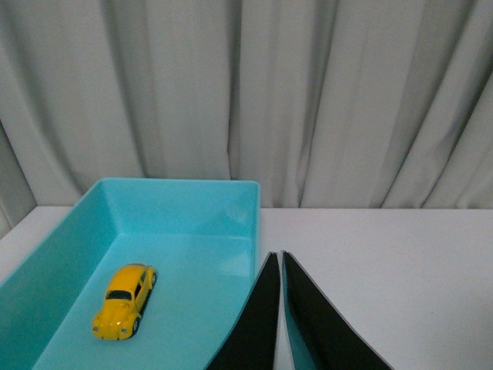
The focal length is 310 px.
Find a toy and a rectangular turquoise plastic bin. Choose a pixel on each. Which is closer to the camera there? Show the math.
Toy: pixel (131, 285), depth ≈ 35.5 cm
Rectangular turquoise plastic bin: pixel (192, 229), depth ≈ 48.9 cm
Compare the depths: 35.5 < 48.9
Answer: toy
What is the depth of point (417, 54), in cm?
43.2
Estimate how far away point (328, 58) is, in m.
0.418
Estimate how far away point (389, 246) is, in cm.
48.8
